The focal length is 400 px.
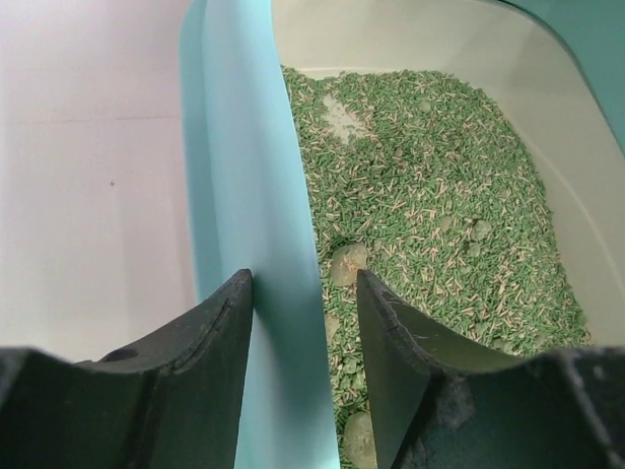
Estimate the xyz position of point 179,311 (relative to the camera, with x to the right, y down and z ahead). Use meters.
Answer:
(-0.090, 0.052, 0.267)

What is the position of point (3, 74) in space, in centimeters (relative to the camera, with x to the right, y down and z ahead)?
(-23.2, -12.0, 29.1)

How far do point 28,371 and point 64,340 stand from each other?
0.819ft

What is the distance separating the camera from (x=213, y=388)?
89 millimetres

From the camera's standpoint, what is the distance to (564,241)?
0.35 m

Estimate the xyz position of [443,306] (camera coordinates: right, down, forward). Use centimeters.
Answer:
(10.1, 5.5, 30.3)

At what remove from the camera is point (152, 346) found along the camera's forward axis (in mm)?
81

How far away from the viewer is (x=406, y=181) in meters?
0.32

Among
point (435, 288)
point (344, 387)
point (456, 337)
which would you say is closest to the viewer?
point (456, 337)

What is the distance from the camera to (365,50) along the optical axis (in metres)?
0.35

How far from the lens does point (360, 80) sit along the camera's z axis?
1.191 feet

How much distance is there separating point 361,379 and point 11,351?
0.837 feet

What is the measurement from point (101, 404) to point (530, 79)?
1.367 feet

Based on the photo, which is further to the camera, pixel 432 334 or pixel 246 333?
pixel 246 333

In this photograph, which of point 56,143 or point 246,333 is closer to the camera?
point 246,333

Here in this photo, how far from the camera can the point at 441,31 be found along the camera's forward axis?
35.0cm

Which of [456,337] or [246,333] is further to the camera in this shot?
[246,333]

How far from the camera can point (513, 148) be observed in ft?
1.22

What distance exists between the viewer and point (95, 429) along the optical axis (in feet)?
0.15

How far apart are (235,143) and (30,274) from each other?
0.19 m

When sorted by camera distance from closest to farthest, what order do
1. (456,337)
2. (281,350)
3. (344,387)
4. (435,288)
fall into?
1. (456,337)
2. (281,350)
3. (344,387)
4. (435,288)

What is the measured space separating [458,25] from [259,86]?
0.29m

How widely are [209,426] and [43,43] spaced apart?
1.155 ft
